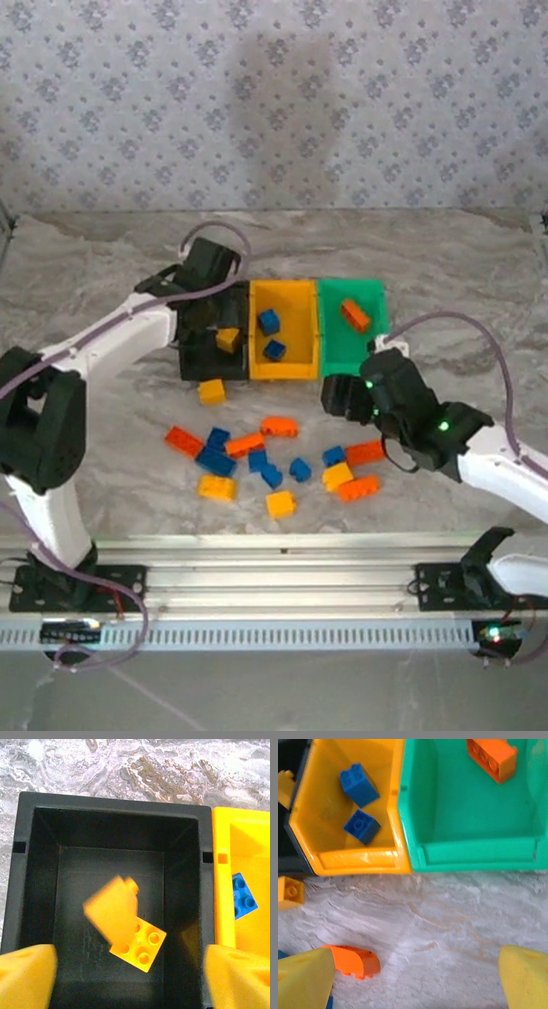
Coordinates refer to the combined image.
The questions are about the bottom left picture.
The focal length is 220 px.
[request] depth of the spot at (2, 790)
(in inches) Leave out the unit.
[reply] 8.0
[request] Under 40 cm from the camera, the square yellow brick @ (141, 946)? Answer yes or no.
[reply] Yes
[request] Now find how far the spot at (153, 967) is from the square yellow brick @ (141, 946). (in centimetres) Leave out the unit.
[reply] 4.9
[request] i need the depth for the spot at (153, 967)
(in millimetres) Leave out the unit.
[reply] 196
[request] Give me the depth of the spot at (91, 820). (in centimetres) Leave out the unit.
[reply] 14.5
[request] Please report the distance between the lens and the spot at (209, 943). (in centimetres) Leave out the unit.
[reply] 12.9
